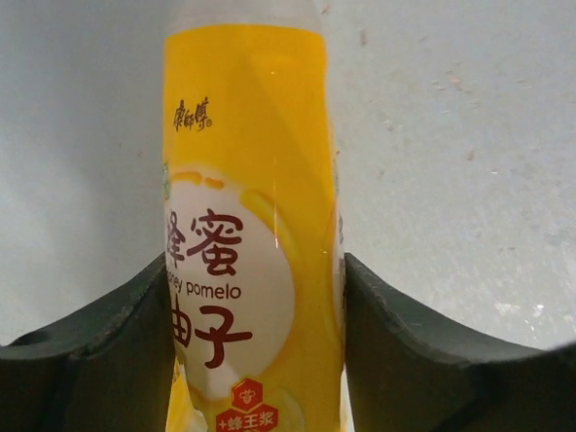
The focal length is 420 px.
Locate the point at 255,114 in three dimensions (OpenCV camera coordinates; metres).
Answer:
(-0.008, -0.026, 0.105)

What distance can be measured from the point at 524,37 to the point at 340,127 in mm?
73

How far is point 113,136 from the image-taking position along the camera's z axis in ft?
0.515

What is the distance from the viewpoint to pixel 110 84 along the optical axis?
0.494 feet

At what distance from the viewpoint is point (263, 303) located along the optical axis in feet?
0.348

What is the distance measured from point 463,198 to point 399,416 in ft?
0.382

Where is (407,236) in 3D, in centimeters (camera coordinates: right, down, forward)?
(4.9, 0.9, 17.7)

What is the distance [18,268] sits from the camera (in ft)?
0.566

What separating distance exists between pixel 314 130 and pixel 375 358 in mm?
59

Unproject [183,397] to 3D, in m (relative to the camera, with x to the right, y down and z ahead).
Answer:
(-0.028, 0.049, 0.112)

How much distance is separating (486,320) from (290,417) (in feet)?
0.403

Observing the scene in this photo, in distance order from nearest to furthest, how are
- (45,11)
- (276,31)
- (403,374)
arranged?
(403,374), (276,31), (45,11)

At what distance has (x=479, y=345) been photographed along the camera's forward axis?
7.2 cm

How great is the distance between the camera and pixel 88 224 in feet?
0.551

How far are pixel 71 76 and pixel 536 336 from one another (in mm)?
227

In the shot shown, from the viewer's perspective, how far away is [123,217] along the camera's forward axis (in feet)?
0.551

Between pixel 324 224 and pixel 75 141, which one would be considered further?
pixel 75 141

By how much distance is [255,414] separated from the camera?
0.107 metres

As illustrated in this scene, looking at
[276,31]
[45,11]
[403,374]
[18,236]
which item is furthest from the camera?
[18,236]

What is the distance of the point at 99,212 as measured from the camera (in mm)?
167

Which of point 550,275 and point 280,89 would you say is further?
point 550,275

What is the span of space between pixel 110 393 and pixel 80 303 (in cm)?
12.0

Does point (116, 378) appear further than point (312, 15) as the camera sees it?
No
